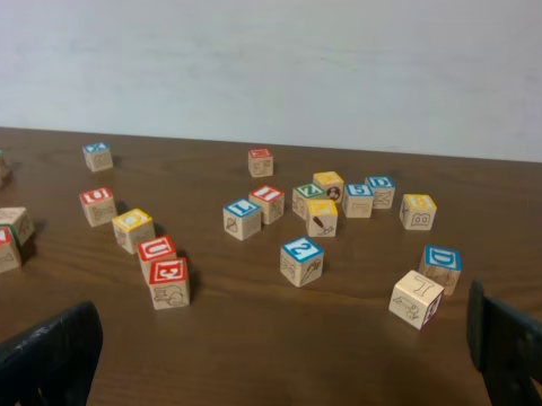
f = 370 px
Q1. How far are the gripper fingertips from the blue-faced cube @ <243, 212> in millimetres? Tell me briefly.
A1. 297 millimetres, roughly.

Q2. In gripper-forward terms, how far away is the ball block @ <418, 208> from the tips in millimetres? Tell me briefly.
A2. Something like 297 millimetres.

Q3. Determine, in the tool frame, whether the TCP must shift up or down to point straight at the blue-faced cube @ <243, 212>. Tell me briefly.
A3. Move down.

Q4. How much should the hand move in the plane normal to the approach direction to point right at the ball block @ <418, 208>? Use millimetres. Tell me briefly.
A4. It's 150 millimetres right and 105 millimetres down.

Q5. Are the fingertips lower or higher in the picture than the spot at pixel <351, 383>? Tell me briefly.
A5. In the picture, the fingertips appear higher than the spot at pixel <351, 383>.

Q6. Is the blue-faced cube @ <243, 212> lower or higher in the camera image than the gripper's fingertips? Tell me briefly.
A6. In the camera image, the blue-faced cube @ <243, 212> appears higher than the gripper's fingertips.

